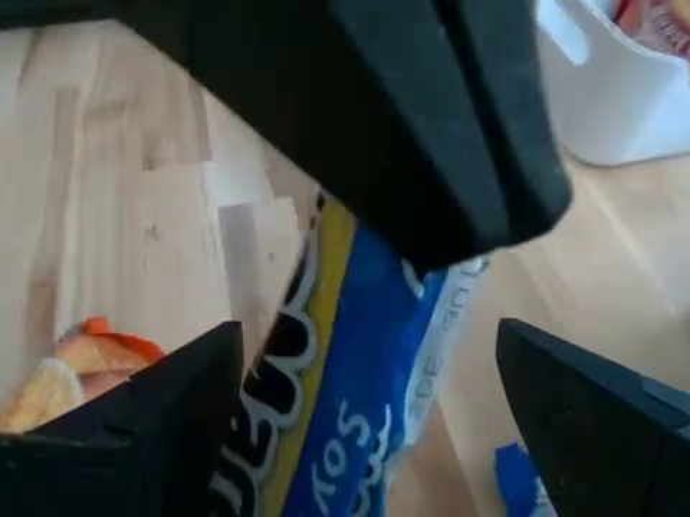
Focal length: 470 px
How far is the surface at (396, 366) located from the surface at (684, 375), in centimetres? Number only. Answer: 22.6
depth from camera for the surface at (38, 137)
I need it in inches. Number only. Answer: 11.9
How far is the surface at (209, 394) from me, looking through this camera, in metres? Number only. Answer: 0.081
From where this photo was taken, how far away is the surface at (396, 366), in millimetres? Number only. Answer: 67
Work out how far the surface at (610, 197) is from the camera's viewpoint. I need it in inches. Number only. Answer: 11.3
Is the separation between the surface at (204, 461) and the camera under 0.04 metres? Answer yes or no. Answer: no
